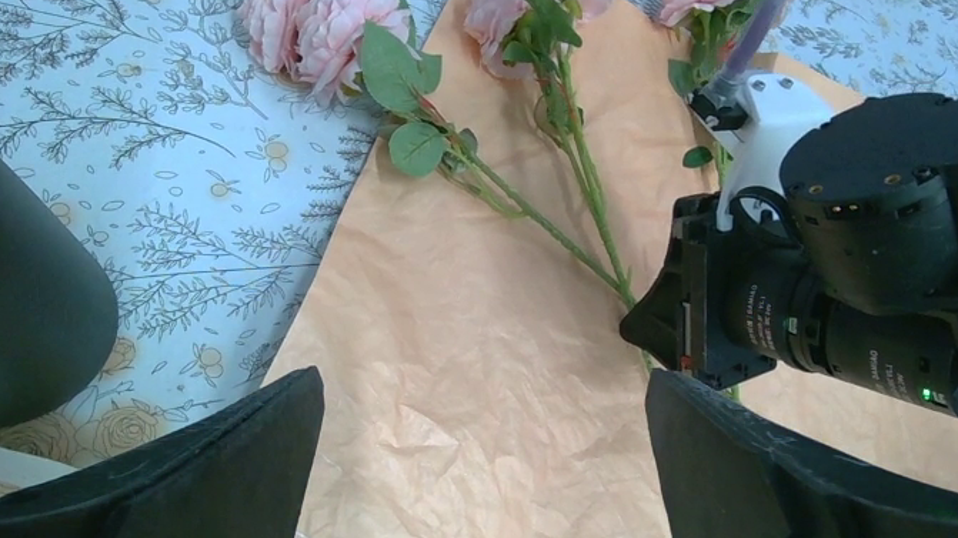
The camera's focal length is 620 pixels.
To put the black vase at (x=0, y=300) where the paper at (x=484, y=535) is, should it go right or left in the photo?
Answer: right
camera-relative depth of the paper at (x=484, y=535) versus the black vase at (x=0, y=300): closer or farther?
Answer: farther
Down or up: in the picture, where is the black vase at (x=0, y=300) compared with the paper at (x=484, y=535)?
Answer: up
